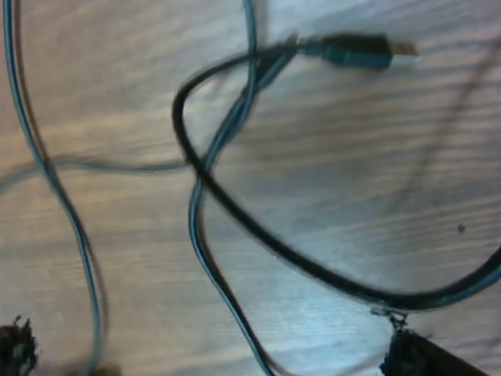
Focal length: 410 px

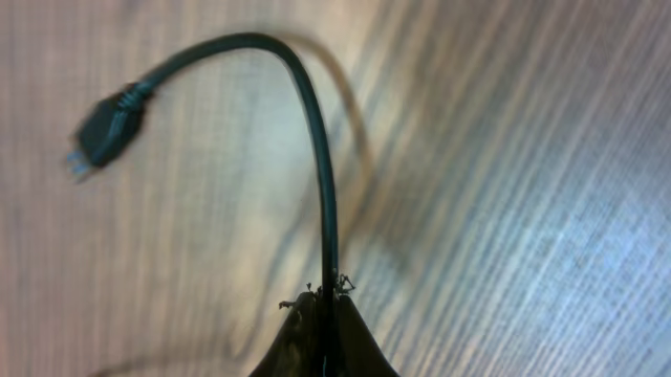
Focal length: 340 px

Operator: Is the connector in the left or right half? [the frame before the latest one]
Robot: Right
